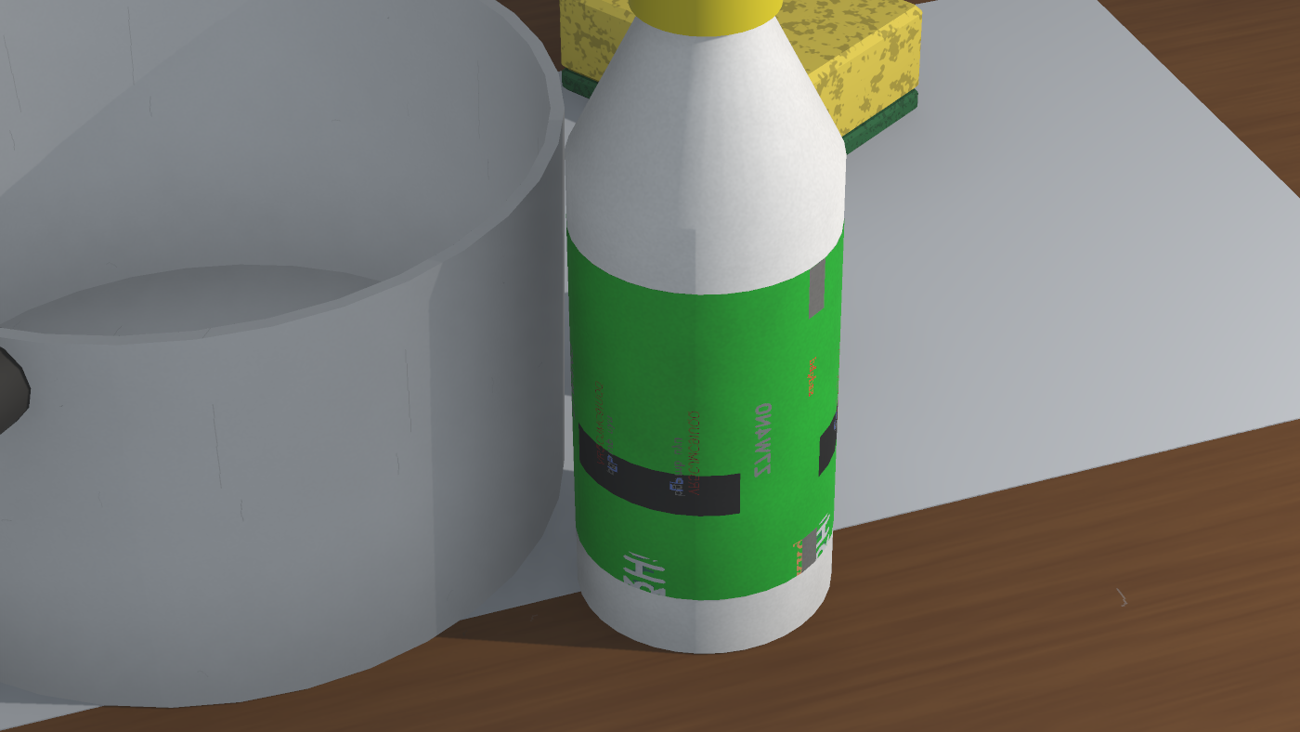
**Estimate the camera's range to the spot at (x=768, y=13). No need to be exact.**
550 mm

**i need the depth for the spot at (x=639, y=77)
No need to be exact.**
557 mm

**Give me the range from the camera to the spot at (x=263, y=188). No need to be exact.**
723 mm

**Is the spot at (x=1177, y=332) located more distant from the camera compared to the spot at (x=732, y=478)? Yes or no?**
yes

**I'm trying to figure out if the spot at (x=105, y=330) or the spot at (x=778, y=271) is closer to the camera. Which?**
the spot at (x=778, y=271)

